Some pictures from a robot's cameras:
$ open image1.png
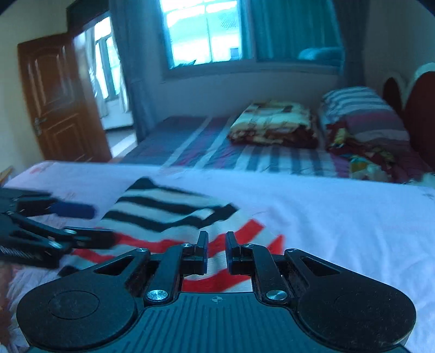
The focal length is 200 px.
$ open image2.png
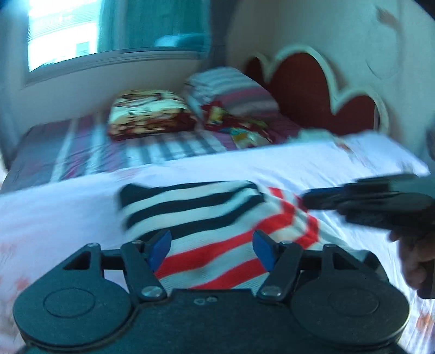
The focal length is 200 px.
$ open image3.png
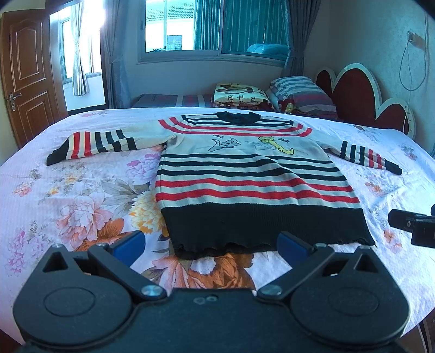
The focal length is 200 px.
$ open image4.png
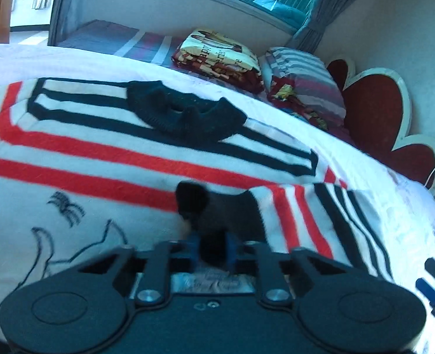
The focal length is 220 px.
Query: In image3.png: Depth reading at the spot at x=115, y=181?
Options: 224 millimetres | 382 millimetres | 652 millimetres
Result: 382 millimetres
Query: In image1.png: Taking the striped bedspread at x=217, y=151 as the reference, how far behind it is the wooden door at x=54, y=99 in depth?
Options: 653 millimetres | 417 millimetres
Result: 417 millimetres
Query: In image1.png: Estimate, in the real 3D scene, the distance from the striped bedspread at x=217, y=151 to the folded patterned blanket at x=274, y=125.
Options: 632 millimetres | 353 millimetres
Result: 353 millimetres
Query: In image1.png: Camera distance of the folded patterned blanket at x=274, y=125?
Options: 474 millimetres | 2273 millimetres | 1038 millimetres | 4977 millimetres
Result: 1038 millimetres
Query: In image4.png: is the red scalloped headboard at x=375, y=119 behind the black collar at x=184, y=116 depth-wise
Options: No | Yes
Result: Yes
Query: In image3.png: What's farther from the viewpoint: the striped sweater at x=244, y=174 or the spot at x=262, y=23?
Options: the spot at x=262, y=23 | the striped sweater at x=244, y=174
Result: the spot at x=262, y=23
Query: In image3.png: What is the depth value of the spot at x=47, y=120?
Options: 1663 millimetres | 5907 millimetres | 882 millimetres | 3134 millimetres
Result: 1663 millimetres
